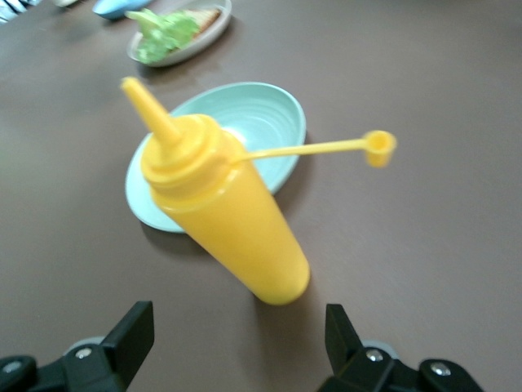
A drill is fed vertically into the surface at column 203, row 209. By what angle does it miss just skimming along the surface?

Approx. 4 deg

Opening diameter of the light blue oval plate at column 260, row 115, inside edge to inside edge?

Approx. 7 in

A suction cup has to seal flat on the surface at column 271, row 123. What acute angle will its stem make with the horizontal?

Approx. 78 deg

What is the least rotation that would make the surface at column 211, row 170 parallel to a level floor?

Approx. 71 deg

